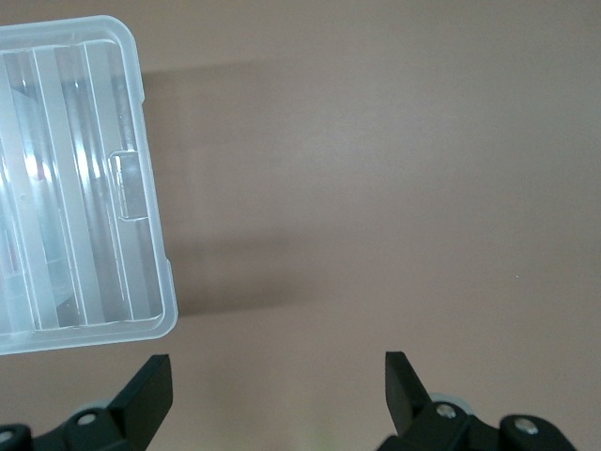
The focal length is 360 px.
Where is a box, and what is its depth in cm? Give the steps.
Location: (86, 279)
Edge pixels: (56, 21), (89, 344)
Size in the image = sqrt((89 - 56)**2 + (344 - 21)**2) = 325 px
Real size ~ 40.1 cm
Depth = focal length * real size / size in the image = 360 * 40.1 / 325 = 44.4 cm
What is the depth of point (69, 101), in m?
0.473
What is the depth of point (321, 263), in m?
0.642
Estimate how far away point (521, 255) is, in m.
0.639
